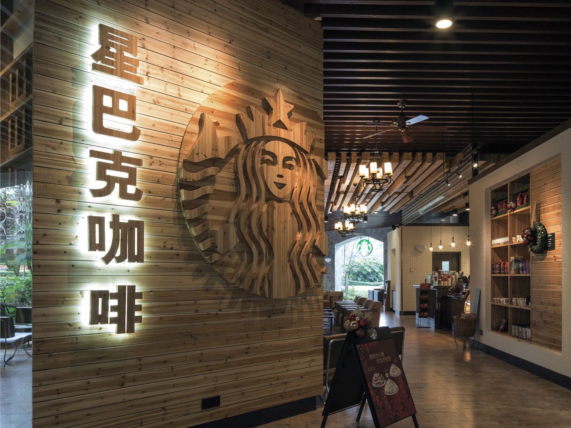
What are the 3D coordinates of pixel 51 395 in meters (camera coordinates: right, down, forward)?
(-1.60, 1.25, 3.42)

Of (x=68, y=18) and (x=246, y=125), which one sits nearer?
(x=68, y=18)

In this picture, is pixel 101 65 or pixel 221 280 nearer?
pixel 101 65

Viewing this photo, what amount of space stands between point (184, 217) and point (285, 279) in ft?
4.45

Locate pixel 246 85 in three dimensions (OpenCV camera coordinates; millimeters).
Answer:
(-390, -1277, 4938)

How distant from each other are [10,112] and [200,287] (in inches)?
80.5

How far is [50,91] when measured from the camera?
138 inches

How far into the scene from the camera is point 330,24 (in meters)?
5.75

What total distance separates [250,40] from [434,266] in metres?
17.6

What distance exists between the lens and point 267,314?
16.5ft

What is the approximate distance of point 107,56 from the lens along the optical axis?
378 centimetres

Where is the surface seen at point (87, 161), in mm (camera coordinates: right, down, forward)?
(-1459, -391, 3676)

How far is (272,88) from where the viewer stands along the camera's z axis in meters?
5.25

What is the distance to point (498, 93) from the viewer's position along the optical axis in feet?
25.5

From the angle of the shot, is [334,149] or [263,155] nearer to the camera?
[263,155]

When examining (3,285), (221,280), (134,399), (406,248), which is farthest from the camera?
(406,248)

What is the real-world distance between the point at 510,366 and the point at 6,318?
7.54 m

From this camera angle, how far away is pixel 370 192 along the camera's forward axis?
46.2ft

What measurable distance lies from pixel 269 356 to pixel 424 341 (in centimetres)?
722

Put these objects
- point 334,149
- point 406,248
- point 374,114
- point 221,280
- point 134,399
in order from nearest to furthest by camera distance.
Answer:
point 134,399 < point 221,280 < point 374,114 < point 334,149 < point 406,248

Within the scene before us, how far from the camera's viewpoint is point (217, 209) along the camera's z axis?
14.9 feet

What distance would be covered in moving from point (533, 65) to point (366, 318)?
15.2ft

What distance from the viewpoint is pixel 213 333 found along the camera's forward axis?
4.52m
